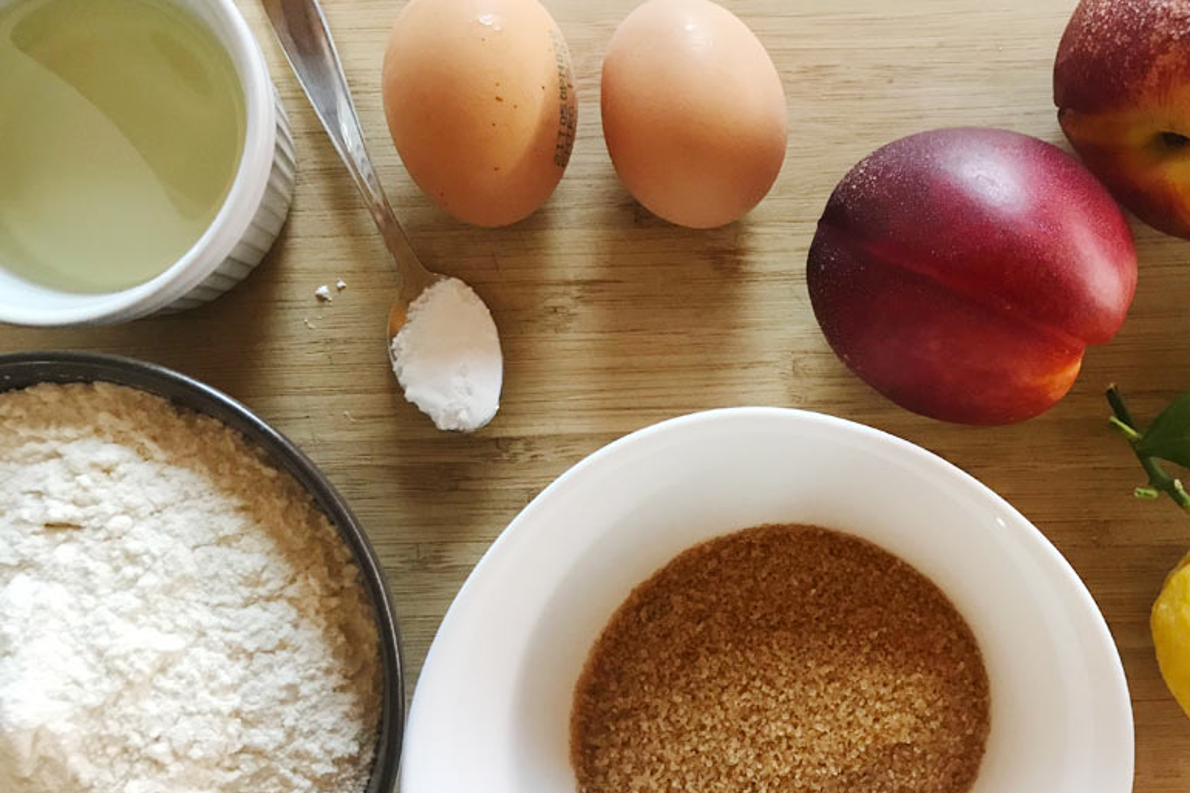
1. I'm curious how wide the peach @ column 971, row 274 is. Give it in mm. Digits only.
62
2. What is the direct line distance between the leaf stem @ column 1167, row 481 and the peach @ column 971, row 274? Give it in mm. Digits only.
66
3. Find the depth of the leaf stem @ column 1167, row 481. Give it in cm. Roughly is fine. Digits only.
32
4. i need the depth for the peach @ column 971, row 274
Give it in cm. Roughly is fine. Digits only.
30
